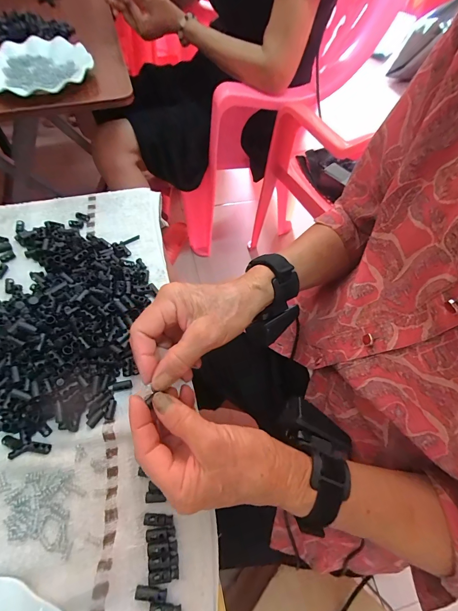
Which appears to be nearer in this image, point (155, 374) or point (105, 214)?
point (155, 374)

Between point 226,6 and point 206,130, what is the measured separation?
251 millimetres

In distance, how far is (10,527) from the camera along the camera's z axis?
0.26 m

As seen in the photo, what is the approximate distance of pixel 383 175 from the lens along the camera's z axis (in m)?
0.31

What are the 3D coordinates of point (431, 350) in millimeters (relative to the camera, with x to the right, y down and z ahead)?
(167, 37, 259)

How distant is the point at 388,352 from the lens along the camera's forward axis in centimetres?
27.9

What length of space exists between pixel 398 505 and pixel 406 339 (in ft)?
0.45

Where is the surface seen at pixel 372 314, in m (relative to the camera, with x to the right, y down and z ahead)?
(0.135, 0.008, 0.294)

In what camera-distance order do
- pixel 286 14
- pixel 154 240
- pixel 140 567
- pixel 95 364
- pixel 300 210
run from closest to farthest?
1. pixel 140 567
2. pixel 95 364
3. pixel 154 240
4. pixel 286 14
5. pixel 300 210

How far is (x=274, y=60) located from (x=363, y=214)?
1.478 feet

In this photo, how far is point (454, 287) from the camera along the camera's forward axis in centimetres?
21.9

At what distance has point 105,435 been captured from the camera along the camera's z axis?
0.977 feet

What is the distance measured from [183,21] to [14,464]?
804 mm

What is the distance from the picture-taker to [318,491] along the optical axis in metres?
0.24

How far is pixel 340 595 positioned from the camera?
17.88 inches

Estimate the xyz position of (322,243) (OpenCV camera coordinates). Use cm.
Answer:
(10.4, -6.9, 35.1)

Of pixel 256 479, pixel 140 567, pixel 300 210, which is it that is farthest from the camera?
pixel 300 210

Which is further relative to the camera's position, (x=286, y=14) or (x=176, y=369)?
(x=286, y=14)

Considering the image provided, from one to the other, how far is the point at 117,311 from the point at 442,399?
1.060 ft

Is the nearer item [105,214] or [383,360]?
[383,360]

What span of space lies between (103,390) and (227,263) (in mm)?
857

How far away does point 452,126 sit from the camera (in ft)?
0.70

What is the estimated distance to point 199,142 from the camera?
777mm
